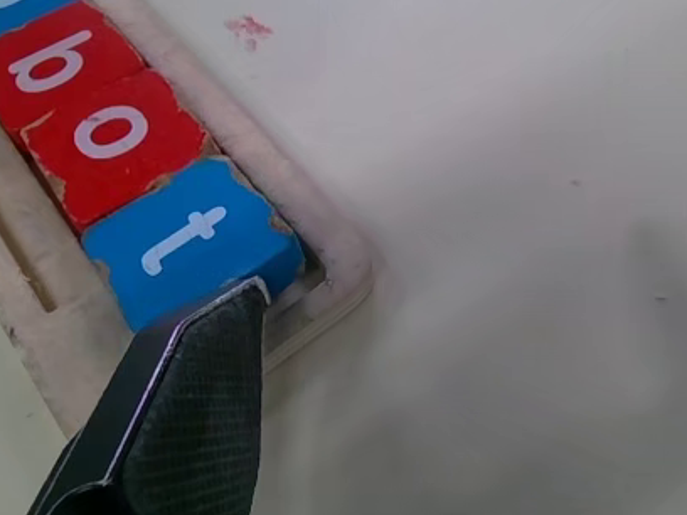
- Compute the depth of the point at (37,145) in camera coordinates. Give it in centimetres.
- 13.2 cm.
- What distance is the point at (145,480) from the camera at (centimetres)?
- 6.6 cm.
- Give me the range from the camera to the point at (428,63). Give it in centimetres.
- 15.7 cm.
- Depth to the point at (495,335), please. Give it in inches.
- 4.7 in.
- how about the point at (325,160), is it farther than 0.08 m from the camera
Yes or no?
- Yes.
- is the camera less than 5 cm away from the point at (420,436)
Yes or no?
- No.
